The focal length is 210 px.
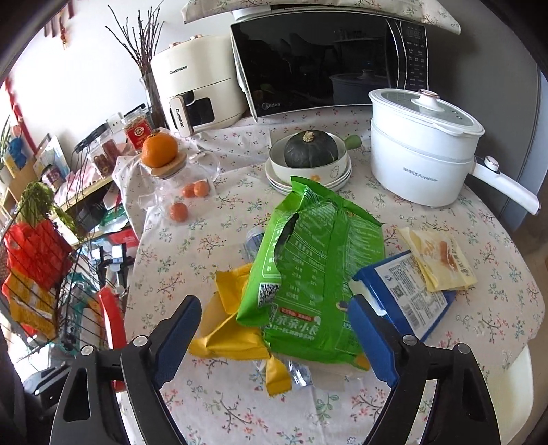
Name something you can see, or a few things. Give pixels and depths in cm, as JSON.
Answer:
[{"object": "yellow wrapper", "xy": [226, 329], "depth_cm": 14.4}, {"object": "white pot", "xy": [421, 147], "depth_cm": 24.2}, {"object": "squash", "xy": [308, 157], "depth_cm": 32.8}, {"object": "green wrapper", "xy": [308, 274], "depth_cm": 16.2}, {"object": "blue box", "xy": [408, 294], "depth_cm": 15.9}]

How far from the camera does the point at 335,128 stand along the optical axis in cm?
46.2

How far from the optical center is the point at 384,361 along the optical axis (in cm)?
6.5

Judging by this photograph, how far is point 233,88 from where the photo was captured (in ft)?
1.49

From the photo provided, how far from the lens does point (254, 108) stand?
1.297ft

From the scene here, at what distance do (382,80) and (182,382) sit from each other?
701 mm

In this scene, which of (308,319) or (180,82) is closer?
(308,319)

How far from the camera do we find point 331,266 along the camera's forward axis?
0.581 feet

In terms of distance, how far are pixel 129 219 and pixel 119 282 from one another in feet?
1.03

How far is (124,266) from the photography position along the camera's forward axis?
724 mm

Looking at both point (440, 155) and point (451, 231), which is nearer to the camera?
point (440, 155)

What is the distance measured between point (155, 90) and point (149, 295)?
0.64 metres

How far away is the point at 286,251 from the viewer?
160 millimetres

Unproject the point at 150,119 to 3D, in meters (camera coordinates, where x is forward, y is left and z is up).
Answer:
(0.542, 0.428, 0.415)

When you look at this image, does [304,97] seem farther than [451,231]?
Yes

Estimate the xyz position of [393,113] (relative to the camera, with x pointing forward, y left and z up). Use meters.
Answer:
(0.244, -0.183, 0.196)

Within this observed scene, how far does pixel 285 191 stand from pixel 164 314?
300 millimetres

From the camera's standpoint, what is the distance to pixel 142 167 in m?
0.52
